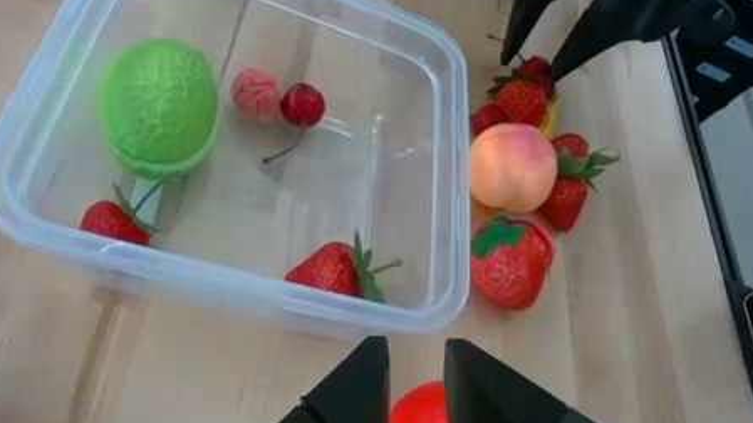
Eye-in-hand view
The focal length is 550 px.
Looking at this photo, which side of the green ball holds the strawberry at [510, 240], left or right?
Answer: Right
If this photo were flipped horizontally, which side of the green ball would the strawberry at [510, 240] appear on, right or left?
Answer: Left
